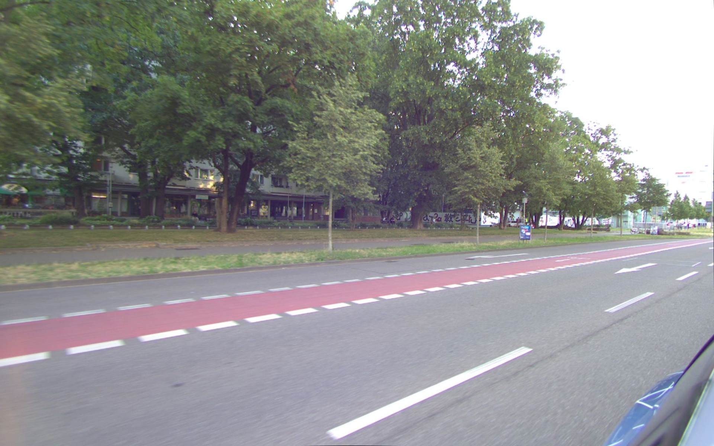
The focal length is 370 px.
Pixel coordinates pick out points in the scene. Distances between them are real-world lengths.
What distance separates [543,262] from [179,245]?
14.2 meters

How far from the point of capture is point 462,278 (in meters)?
9.60

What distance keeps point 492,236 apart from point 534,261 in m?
15.3

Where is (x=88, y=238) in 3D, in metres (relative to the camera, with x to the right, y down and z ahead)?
(-10.40, 0.74, 14.58)

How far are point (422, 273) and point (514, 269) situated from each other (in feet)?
10.7

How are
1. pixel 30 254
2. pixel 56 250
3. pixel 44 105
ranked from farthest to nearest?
pixel 56 250 → pixel 30 254 → pixel 44 105

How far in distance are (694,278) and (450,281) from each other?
695cm

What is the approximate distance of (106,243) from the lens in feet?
47.0

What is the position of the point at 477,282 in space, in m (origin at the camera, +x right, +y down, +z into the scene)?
(3.06, 1.49, 9.02)

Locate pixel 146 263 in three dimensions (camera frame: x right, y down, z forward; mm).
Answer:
(-5909, 1242, 10588)

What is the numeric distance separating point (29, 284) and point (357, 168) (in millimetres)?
9732

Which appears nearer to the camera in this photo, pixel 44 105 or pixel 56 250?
pixel 44 105

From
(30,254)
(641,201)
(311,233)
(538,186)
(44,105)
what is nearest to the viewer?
(44,105)

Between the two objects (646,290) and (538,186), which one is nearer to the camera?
(646,290)

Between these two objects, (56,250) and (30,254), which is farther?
(56,250)

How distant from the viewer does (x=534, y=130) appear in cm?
3888

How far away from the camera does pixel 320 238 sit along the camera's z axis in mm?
19934

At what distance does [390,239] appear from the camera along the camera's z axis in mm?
22449

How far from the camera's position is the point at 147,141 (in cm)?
2039

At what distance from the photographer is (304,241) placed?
1867 cm

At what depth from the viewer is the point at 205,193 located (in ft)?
162

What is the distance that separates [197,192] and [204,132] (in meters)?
37.7

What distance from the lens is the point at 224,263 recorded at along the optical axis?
35.2 ft
